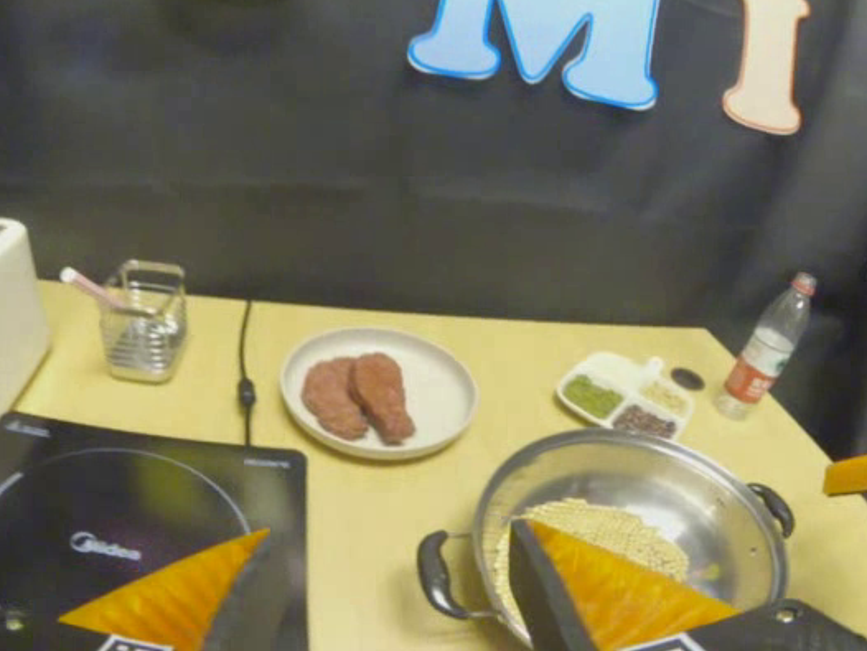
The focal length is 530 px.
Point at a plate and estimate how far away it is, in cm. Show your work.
Pixel: (435, 378)
Opposite edges: (281, 394), (477, 394)
Size in the image = 477 - 281 = 196 px
Actual size ≈ 22.0 cm
Depth = focal length · actual size / size in the image = 530 · 22.0 / 196 = 59.5 cm
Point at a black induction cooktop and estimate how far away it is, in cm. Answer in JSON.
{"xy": [83, 505], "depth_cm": 30.9}
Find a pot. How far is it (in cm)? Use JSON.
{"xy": [633, 472], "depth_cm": 44.1}
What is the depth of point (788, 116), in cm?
72.5
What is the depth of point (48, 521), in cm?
28.3
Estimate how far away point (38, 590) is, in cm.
22.5
